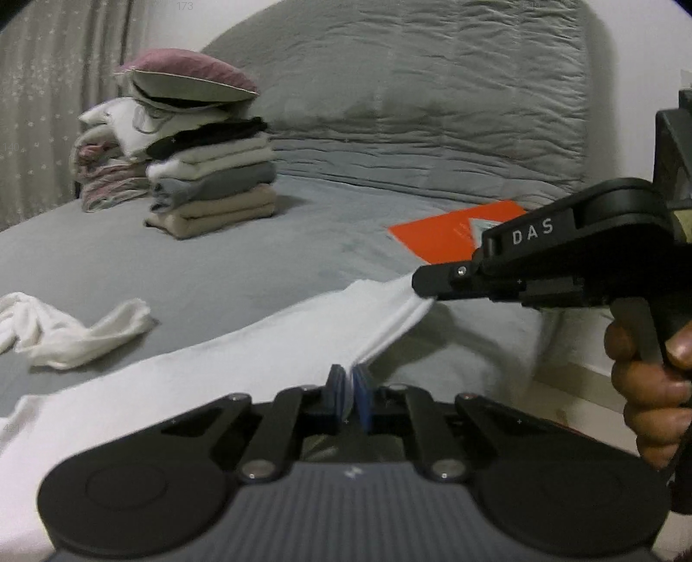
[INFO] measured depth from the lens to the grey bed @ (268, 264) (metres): 0.322
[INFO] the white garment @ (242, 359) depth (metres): 0.181
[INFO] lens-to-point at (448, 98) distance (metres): 0.483
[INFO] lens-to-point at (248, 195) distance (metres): 0.475
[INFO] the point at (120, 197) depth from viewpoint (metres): 0.752
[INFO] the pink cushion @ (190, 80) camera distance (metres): 0.638
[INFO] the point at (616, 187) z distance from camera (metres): 0.077
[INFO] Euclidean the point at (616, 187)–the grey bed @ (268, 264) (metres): 0.302
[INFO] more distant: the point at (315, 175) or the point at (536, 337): point at (315, 175)
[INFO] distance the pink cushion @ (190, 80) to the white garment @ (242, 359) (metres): 0.860
